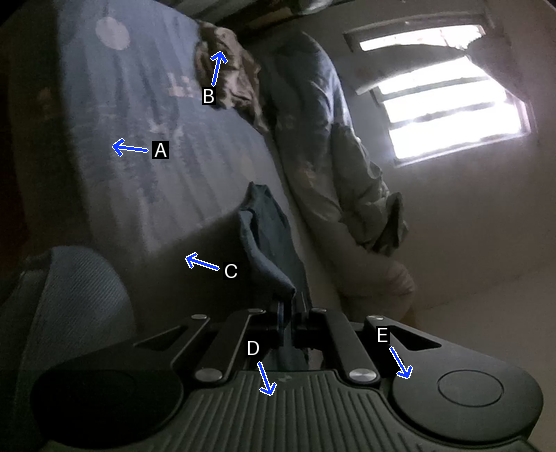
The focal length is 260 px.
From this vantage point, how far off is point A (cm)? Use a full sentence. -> Looking through the camera, point A is about 28.3 centimetres away.
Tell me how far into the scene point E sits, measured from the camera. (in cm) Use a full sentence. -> The distance between the lens and point E is 5.6 centimetres.
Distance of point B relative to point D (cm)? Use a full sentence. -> Between point D and point B, the distance is 78.8 centimetres.
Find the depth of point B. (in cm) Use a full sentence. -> The camera sees point B at a depth of 58.3 centimetres.
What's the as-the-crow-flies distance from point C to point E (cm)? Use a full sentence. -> The actual distance between point C and point E is close to 37.6 centimetres.
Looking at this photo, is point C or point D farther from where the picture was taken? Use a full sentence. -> From the camera's viewpoint, the farther of point C and point D is point C.
